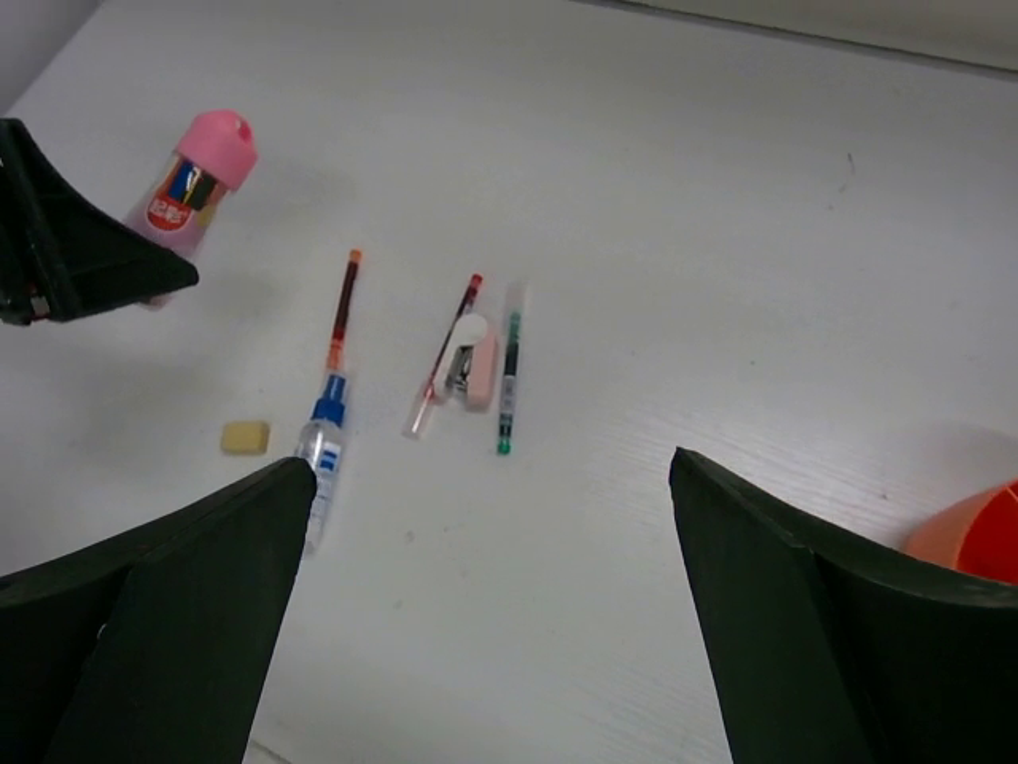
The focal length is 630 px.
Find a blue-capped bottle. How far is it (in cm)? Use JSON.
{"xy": [323, 454], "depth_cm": 45.3}
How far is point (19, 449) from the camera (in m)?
0.512
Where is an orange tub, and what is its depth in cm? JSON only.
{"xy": [974, 534], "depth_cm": 33.0}
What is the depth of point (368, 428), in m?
0.479
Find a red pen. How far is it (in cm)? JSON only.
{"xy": [345, 311], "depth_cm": 51.7}
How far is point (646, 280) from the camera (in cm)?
49.4
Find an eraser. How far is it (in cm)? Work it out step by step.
Position in the image: (245, 435)
Endpoints: (220, 438), (268, 438)
Span in pixels = 268 − 220 = 48 px
Real span ≈ 3.9 cm
Distance from the camera = focal length × real span ÷ span in pixels = 630 × 3.9 ÷ 48 = 51.2 cm
